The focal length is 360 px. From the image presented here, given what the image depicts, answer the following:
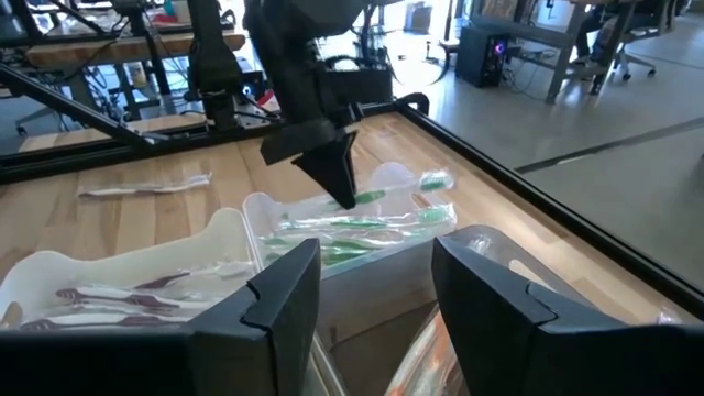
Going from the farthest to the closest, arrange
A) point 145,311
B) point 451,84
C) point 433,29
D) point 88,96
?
point 433,29
point 451,84
point 88,96
point 145,311

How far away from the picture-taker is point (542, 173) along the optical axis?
85.24 inches

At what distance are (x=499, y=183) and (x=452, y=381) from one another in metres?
0.350

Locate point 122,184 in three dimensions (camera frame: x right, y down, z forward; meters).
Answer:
(-0.355, -0.017, 0.557)

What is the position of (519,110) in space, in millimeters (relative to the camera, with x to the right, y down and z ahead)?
(1395, -693, 2935)

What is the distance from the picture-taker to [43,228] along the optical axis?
470mm

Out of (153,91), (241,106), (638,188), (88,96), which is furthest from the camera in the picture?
(153,91)

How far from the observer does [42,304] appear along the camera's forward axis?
0.312m

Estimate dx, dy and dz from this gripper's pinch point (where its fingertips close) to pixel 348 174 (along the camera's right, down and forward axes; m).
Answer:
(-0.012, -0.038, 0.233)

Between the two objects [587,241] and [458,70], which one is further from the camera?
[458,70]

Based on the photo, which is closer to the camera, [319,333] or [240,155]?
[319,333]

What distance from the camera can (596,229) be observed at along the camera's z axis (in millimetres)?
437

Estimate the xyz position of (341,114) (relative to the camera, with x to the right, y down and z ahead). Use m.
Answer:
(-0.008, -0.075, 0.335)

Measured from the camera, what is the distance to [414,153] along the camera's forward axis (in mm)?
632

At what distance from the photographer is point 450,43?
3897mm

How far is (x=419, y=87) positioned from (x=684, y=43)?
3.677 m

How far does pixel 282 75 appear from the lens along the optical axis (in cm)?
31.3

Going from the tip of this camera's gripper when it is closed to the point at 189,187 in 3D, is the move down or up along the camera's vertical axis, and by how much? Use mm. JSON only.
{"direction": "up", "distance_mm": 30}

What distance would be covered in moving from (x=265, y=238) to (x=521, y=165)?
2197 millimetres

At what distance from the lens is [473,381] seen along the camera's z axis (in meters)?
0.081

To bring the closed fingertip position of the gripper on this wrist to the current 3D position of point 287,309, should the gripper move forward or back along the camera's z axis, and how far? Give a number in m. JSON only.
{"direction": "back", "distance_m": 0.039}

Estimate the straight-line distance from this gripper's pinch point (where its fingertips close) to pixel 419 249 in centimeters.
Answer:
22.7

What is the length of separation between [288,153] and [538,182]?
84.58 inches

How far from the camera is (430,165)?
0.596 metres

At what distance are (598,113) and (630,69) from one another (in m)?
1.408

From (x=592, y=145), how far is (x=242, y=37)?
2.322m
